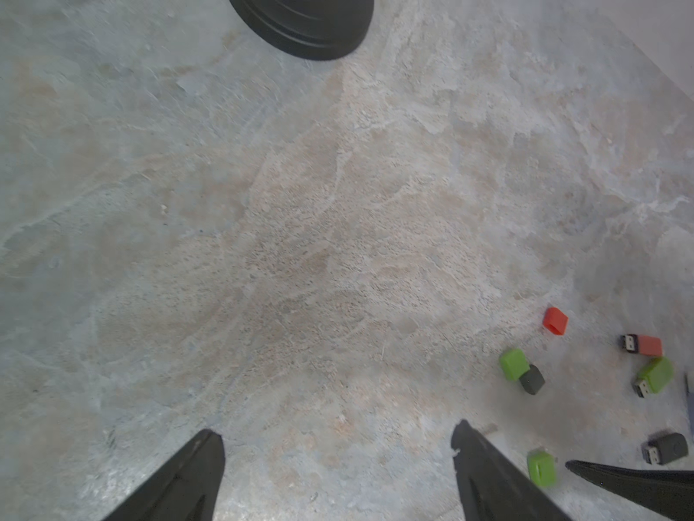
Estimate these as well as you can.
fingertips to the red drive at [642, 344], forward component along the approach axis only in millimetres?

151 millimeters.

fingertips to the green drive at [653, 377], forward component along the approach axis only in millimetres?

135 millimeters.

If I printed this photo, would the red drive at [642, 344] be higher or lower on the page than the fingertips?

Higher.

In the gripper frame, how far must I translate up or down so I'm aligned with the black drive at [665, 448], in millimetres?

158 millimeters down.

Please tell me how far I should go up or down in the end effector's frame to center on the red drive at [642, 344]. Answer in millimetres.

90 millimeters down.

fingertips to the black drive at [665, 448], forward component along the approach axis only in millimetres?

102 millimeters.

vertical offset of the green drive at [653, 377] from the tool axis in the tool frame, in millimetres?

111 millimeters down.

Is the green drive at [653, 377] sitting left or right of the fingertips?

Right.

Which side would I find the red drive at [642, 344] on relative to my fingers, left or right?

Right.

